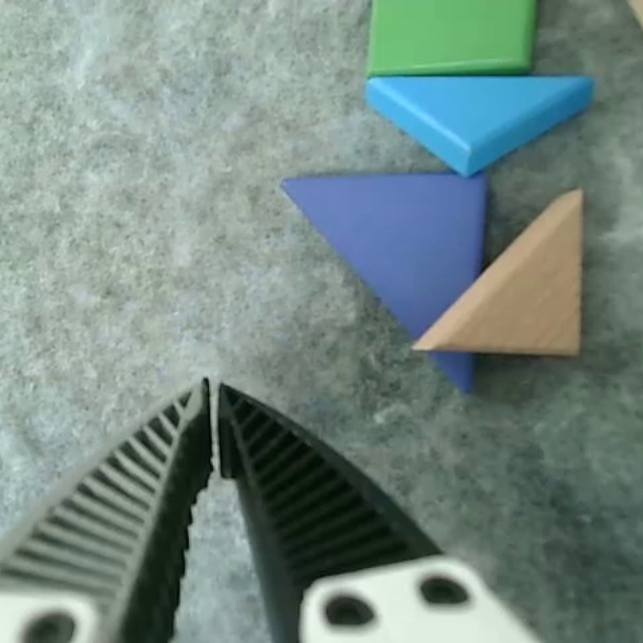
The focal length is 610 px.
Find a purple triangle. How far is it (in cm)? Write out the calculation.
Pixel: (405, 248)
Edge pixels: (348, 262), (448, 173)
Size in pixels = √((448 - 348)² + (262 - 173)²) = 134 px
True size ≈ 2.7 cm
Depth = focal length · true size / size in pixels = 610 · 2.7 / 134 = 12.3 cm
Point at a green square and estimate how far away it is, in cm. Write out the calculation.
Pixel: (452, 36)
Edge pixels: (369, 38), (535, 38)
Size in pixels = 535 - 369 = 166 px
True size ≈ 3.2 cm
Depth = focal length · true size / size in pixels = 610 · 3.2 / 166 = 11.8 cm
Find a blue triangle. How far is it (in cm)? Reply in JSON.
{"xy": [478, 114], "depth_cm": 12.0}
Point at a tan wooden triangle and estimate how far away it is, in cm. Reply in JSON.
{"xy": [519, 295], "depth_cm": 11.4}
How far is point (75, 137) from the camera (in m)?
0.154
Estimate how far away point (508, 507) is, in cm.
12.4
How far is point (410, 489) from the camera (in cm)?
12.9
